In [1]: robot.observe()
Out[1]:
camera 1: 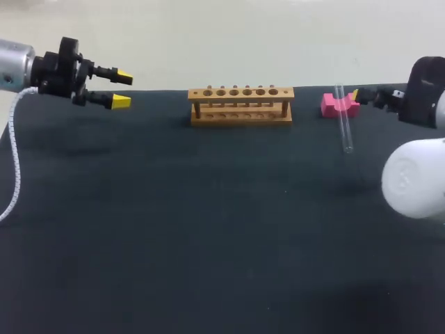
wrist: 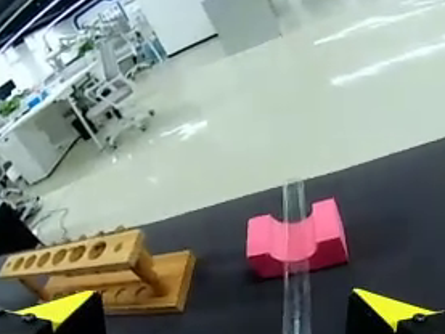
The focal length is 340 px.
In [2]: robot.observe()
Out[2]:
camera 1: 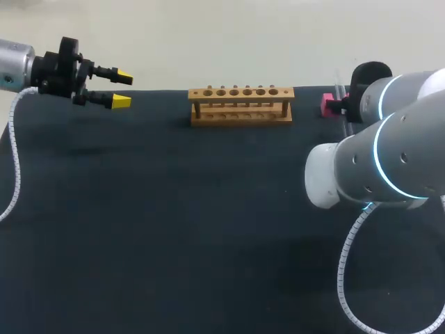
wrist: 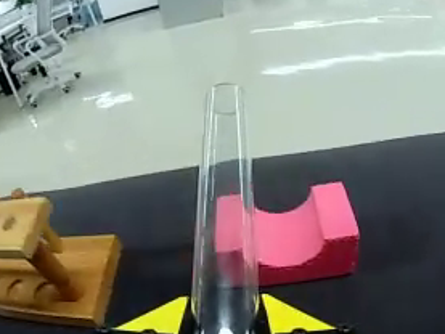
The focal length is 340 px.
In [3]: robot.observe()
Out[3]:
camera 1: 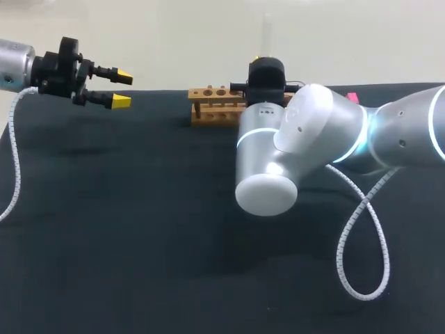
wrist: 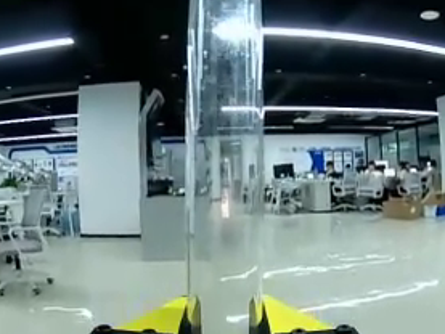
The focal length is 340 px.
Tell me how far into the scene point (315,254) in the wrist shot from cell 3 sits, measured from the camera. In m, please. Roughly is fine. I'd say 3.8 meters.
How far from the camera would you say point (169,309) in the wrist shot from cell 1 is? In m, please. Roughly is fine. Roughly 0.3 meters.
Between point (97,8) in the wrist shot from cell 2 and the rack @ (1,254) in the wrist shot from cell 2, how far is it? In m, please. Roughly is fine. About 5.4 meters apart.
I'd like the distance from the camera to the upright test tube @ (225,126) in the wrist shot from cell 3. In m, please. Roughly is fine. 0.1 meters from the camera.
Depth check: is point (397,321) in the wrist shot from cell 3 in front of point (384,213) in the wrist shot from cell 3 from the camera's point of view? yes
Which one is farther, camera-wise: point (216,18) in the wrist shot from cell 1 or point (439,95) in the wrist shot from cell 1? Point (216,18) in the wrist shot from cell 1, by depth.
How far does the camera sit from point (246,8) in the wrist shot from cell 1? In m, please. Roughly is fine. 3.5 meters or so.
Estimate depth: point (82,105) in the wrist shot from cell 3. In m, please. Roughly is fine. Approximately 4.9 meters.
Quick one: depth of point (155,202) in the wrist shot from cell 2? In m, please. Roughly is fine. I'd estimate 0.3 meters.
